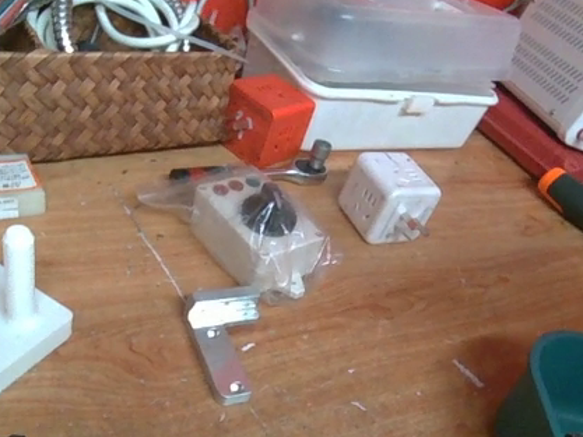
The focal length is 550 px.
Looking at the picture, what's the actual width of the white plug block at 387,197?
A: 16.8 in
B: 2.9 in
C: 9.3 in
D: 5.2 in
B

distance from camera to the small metal bracket at 214,312?
A: 13.1 in
B: 44.0 in
C: 7.2 in
D: 24.1 in
A

How far away does the white plug block at 387,197 sit from the point where this was shot?
A: 11.6 in
B: 8.0 in
C: 24.1 in
D: 16.7 in
D

